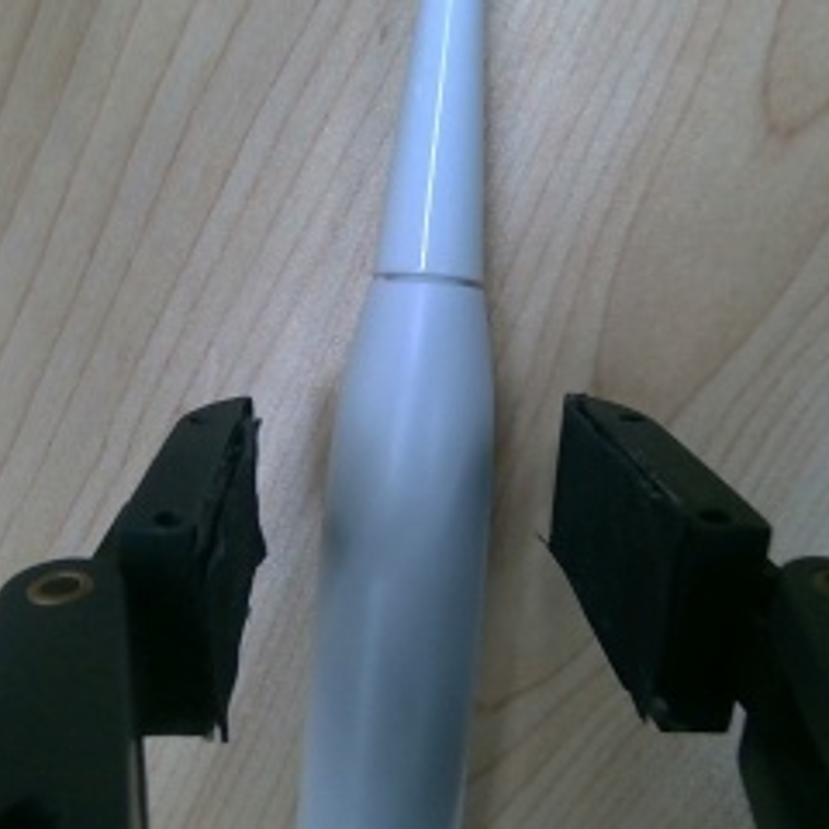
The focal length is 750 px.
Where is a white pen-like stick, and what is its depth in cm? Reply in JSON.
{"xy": [412, 502], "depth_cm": 9.2}
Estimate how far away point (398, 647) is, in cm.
9.2
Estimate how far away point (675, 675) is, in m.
0.071
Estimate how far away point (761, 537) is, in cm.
6.7
